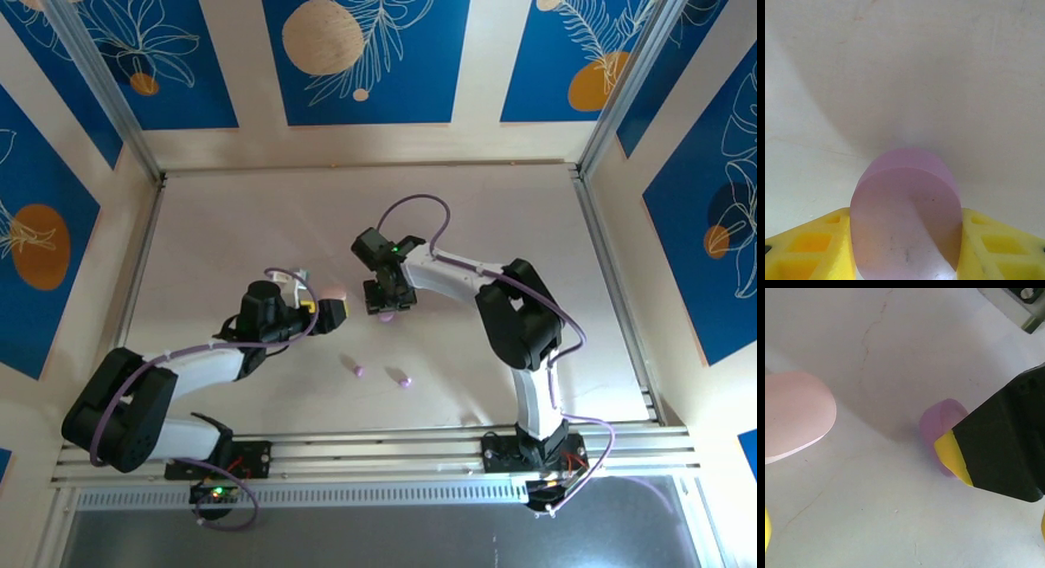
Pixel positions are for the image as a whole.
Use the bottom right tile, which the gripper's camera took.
Is the pale pink oval case @ [774, 417] on the gripper's line, within 3 cm? (yes/no)
no
Find the depth of the pale pink oval case @ [774, 417].
13.4 cm
